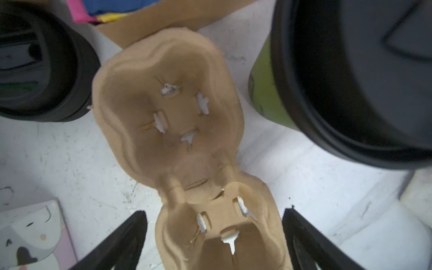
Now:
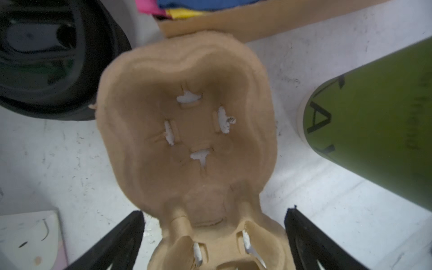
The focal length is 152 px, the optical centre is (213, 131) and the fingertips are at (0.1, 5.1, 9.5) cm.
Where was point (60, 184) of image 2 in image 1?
[56, 177]
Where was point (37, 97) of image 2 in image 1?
[19, 102]
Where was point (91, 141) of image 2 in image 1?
[76, 137]
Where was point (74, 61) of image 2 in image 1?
[44, 69]
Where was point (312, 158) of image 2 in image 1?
[268, 126]
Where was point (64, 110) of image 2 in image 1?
[43, 112]
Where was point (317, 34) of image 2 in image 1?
[255, 13]
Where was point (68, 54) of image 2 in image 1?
[39, 65]
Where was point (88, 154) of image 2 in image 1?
[75, 149]
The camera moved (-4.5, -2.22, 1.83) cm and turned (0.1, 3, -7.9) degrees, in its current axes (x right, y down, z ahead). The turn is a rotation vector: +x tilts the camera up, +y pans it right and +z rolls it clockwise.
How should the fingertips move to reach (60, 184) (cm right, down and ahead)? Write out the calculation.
Match in image 1: (56, 177)
Lens distortion: small
With the camera's turn undone = (56, 177) rotated by (-0.1, -3, 7.9) degrees = (33, 156)
Parallax in y = 156 - 184 = -28 px
Pixels from centre = 156 - 131 = 25 px
Depth = (focal length · move down - pixels from centre · move ahead) / parallax = (152 · (-2.22) - 25 · 1.83) / (-28) = (-337.44 - 45.75) / (-28) = -383.19 / (-28) = 13.7 cm
Right of the camera ≈ -13.9 cm
Down from the camera ≈ 4.5 cm
From the fingertips = (right, down, depth) - fingertips = (-13.9, 4.5, 13.7) - (0.1, 5.1, 9.5) = (-14.0, -0.6, 4.2) cm
Between the fingers? no
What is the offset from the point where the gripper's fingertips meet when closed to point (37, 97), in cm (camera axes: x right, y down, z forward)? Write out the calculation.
Match in image 1: (19, 102)
Lens distortion: small
With the camera's turn undone = (19, 102) rotated by (-0.1, -3, 7.9) degrees = (3, 71)
Parallax in x = 3 - 37 = -34 px
Pixels from centre = 3 - 213 = -210 px
Depth = (focal length · move right - pixels from centre · move ahead) / parallax = (152 · (-4.5) - (-210) · 1.83) / (-34) = (-684 - (-384.3)) / (-34) = -299.7 / (-34) = 8.8 cm
Right of the camera ≈ -10.3 cm
Down from the camera ≈ -1.8 cm
From the fingertips = (right, down, depth) - fingertips = (-10.3, -1.8, 8.8) - (0.1, 5.1, 9.5) = (-10.4, -6.9, -0.7) cm
Between the fingers? no
